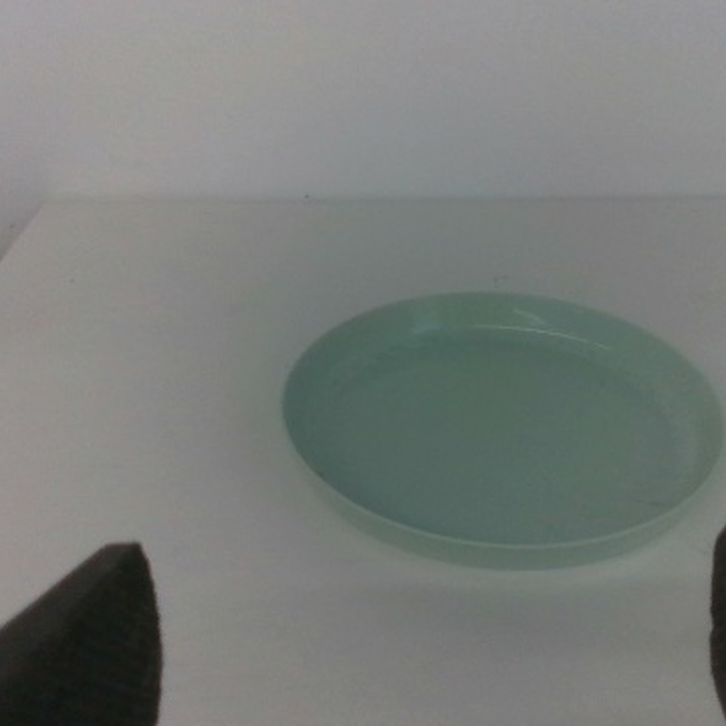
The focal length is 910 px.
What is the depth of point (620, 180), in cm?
63.7
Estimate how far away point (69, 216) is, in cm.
61.2
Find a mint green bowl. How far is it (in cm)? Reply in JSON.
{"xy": [505, 424], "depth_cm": 40.7}
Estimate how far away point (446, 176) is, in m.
0.630
